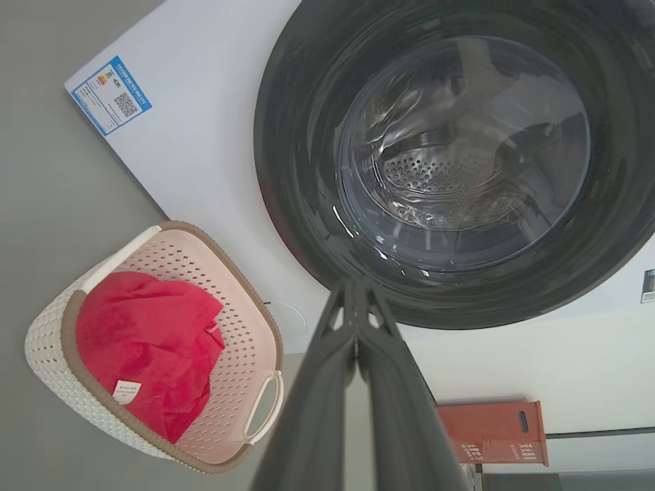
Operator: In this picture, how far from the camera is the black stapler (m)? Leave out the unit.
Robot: Not in frame
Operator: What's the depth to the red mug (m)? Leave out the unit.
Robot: Not found
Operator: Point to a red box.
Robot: (493, 433)
